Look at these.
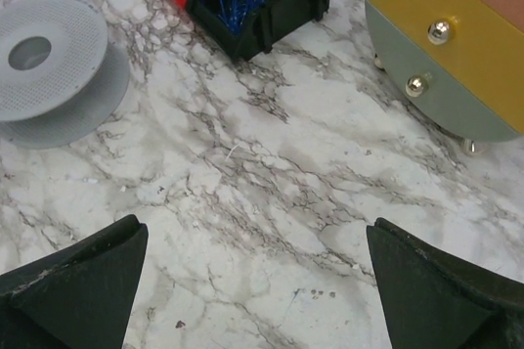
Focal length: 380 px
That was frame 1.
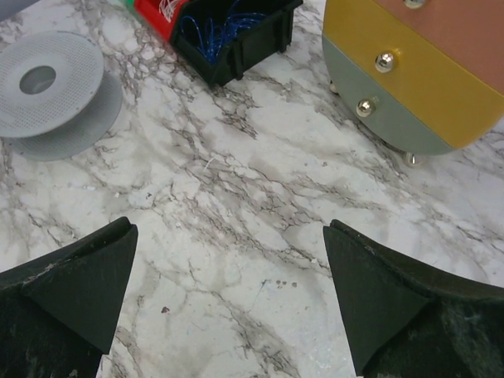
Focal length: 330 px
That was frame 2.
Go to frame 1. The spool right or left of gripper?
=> left
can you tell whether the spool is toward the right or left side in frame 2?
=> left
